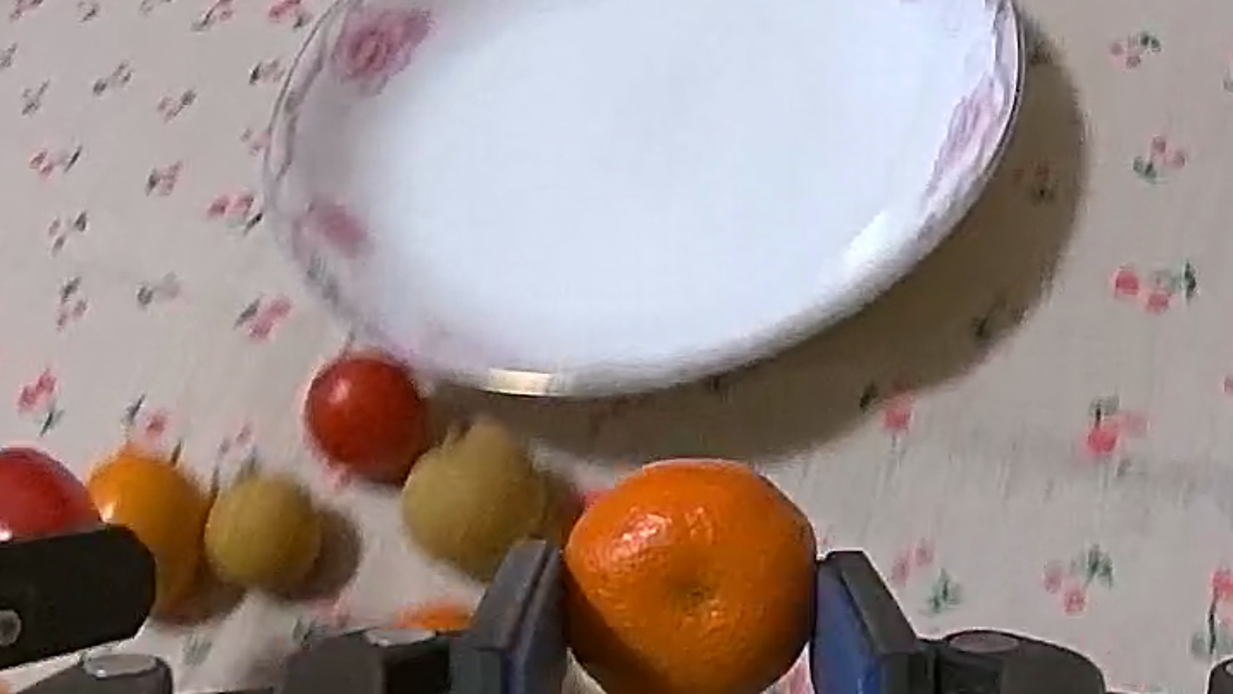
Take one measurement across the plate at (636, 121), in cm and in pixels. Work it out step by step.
Physical size ≈ 18.3 cm
Edge pixels: (268, 204), (1020, 39)
Size in pixels = √((1020 − 268)² + (204 − 39)²) = 770 px
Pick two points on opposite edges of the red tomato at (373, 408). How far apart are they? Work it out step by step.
Physical size ≈ 2.6 cm
Edge pixels: (335, 462), (401, 369)
Size in pixels = √((401 − 335)² + (462 − 369)²) = 114 px
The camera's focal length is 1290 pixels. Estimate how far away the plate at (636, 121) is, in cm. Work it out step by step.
Distance = focal length × physical size / size in pixels = 1290 × 18.3 / 770 = 30.7 cm
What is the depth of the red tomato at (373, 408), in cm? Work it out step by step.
Distance = focal length × physical size / size in pixels = 1290 × 2.6 / 114 = 29.4 cm
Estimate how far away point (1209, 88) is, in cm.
31.1
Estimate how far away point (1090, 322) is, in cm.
27.8
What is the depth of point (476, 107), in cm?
34.5
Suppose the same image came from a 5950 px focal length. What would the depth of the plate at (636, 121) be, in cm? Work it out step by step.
Distance = focal length × physical size / size in pixels = 5950 × 18.3 / 770 = 141.4 cm
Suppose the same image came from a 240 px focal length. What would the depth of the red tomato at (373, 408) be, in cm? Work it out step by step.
Distance = focal length × physical size / size in pixels = 240 × 2.6 / 114 = 5.5 cm
